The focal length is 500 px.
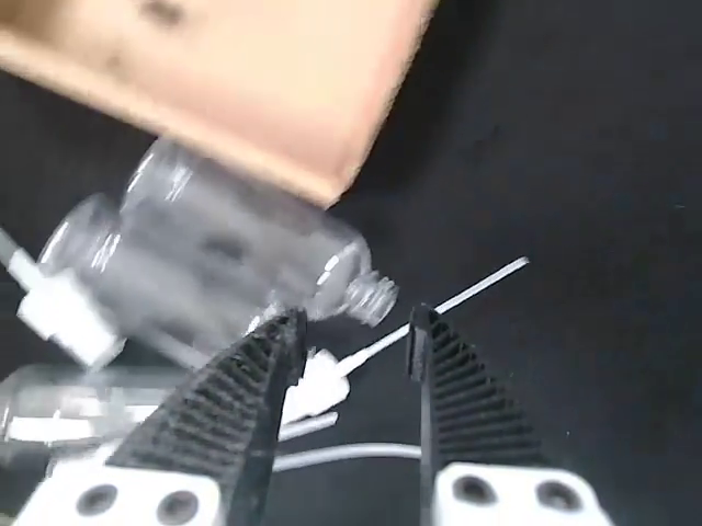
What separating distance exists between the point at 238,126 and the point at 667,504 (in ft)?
0.924

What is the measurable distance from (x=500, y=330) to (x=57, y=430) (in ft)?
0.661

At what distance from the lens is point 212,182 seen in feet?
0.612

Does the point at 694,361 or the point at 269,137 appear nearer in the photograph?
the point at 269,137

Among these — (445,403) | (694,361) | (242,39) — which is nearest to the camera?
(445,403)

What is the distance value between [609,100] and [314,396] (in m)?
0.185

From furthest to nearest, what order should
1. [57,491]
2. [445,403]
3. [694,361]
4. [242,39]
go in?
[694,361] → [242,39] → [445,403] → [57,491]

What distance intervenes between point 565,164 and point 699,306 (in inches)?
3.77

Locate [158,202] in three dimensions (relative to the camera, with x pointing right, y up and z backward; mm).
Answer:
(-70, 21, -187)

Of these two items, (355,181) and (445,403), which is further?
(355,181)

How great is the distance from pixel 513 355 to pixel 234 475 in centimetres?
18.5

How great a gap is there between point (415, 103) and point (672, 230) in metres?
0.132

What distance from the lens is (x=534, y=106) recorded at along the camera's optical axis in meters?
0.218

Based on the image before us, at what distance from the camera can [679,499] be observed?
254 millimetres

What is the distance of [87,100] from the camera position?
0.694 feet

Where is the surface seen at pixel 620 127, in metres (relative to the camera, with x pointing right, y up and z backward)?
(0.121, 0.057, -0.220)

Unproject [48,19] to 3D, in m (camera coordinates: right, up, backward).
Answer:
(-0.121, 0.097, -0.203)

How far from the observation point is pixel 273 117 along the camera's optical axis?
209mm

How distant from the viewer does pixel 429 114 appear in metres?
0.217

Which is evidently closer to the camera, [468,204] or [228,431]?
[228,431]

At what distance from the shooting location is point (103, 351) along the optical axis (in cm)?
21.5

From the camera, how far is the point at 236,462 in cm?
8.4

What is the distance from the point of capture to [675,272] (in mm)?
232
